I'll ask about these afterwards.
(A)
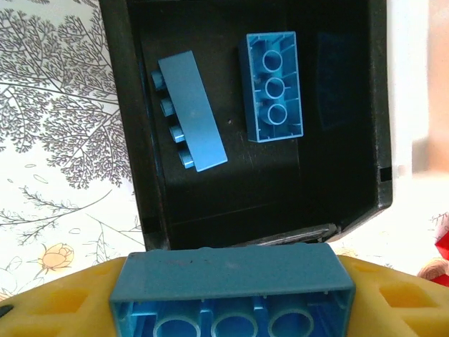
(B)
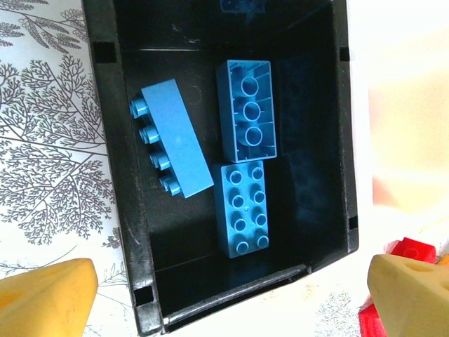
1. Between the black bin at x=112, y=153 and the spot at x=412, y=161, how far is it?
Approximately 242mm.
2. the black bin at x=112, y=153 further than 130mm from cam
Nope.
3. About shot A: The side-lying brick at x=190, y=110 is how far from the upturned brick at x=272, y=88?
Approximately 57mm.
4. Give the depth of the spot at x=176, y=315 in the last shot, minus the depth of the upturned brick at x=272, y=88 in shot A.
-28mm.
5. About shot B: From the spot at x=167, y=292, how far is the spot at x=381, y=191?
Approximately 213mm.
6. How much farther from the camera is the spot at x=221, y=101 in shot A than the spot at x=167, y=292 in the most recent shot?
25mm.
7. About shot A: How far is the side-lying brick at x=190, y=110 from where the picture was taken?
Approximately 152mm.
